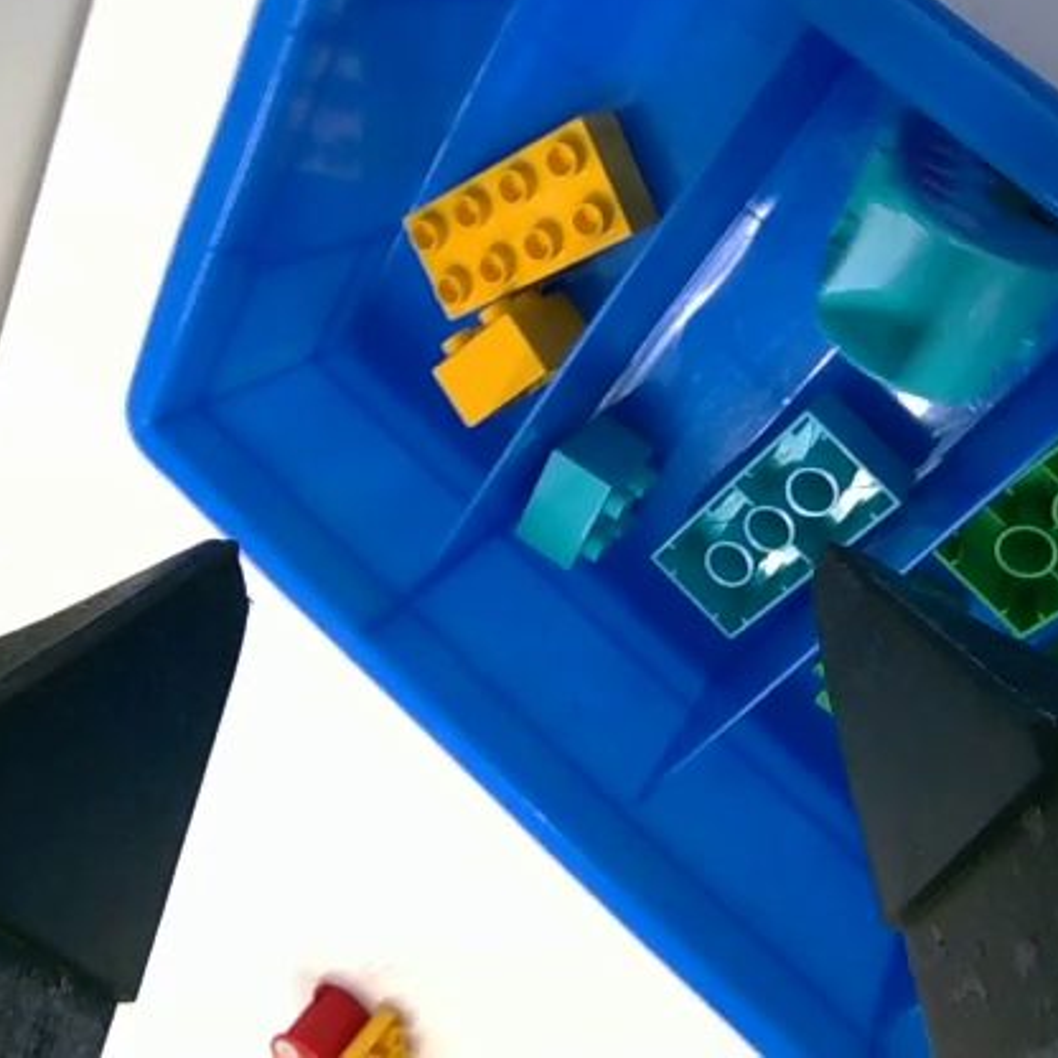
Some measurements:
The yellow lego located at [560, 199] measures 3.1 centimetres across.
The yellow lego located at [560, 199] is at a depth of 25.4 centimetres.
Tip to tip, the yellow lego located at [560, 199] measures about 6.5 centimetres.
